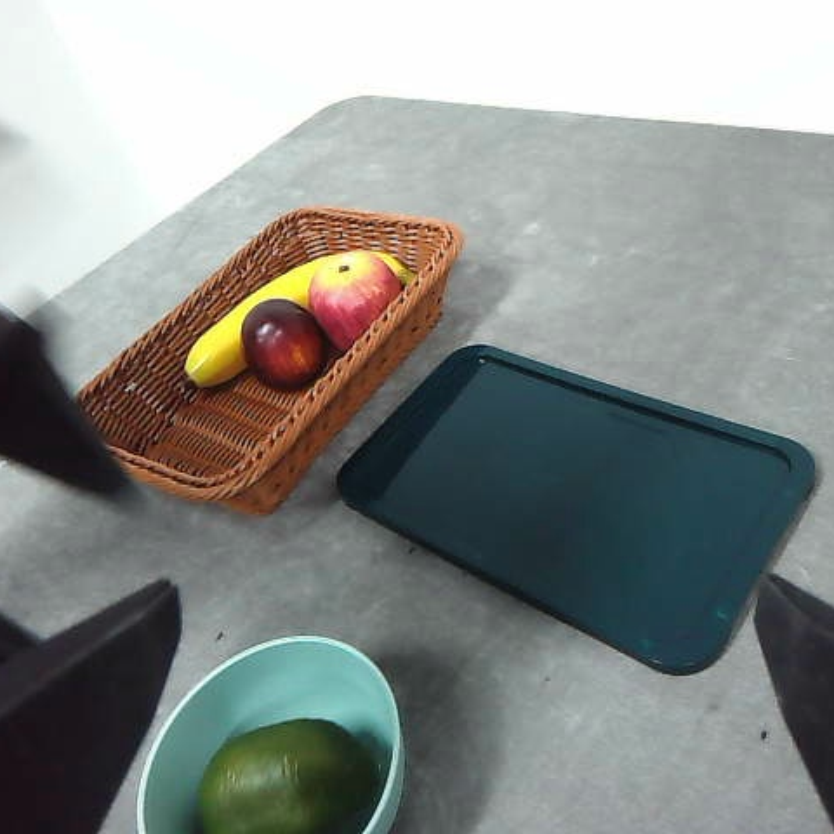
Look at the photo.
- With pixel columns counted from the left edge, is the centre column minus the bowl @ (285, 678)'s column negative or positive?
= positive
- If the dark tray @ (624, 511) were pushed a little toward the left edge of the frame, would it get farther from the centre?
= no
- Turned upside down by a half turn, would the image show the dark tray @ (624, 511) in its right half?
= no
- If someone looks at a mirrored copy of this photo, which side, left or right, should they search for the bowl @ (285, 678)?
= right
